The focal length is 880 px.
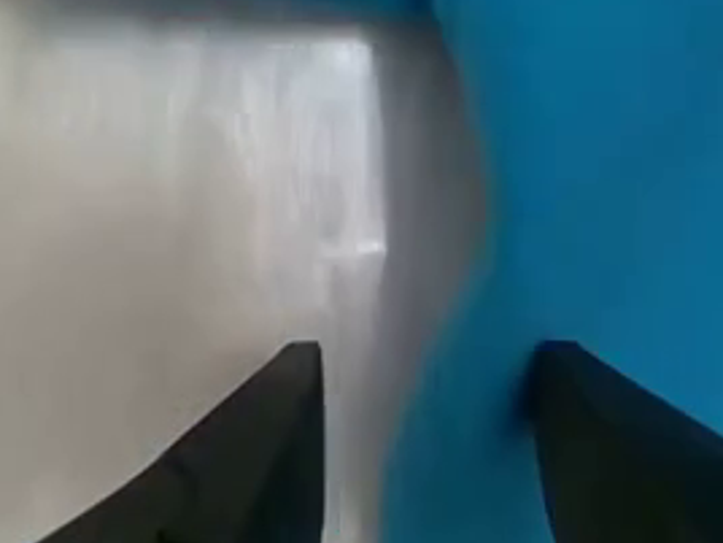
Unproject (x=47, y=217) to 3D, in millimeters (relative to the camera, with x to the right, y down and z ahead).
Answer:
(-47, -8, 129)

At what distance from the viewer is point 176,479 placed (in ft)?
0.228

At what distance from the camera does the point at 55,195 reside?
129 mm

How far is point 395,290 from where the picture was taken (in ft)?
0.442

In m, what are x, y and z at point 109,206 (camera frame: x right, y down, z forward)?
(-0.038, -0.010, 0.131)

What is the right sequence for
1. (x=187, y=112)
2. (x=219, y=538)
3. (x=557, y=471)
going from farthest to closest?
(x=187, y=112) → (x=557, y=471) → (x=219, y=538)

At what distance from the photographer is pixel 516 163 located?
120mm

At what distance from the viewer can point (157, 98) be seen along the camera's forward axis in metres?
0.131

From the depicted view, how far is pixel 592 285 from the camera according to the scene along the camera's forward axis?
0.402 feet

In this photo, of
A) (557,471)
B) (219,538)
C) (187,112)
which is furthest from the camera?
(187,112)

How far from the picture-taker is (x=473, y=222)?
0.447ft

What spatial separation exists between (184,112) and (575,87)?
58 millimetres

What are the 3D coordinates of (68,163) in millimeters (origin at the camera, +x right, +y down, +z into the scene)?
(-44, -16, 130)

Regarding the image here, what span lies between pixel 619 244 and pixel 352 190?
0.132 feet

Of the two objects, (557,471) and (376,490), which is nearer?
(557,471)

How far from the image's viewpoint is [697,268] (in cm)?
12.7

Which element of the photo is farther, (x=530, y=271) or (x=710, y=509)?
(x=530, y=271)

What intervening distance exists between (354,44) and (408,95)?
11mm

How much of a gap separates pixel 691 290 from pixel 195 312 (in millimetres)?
73

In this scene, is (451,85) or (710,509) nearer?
(710,509)

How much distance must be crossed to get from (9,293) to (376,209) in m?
0.056

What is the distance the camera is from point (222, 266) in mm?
133

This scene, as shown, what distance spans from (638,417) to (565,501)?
0.016 m
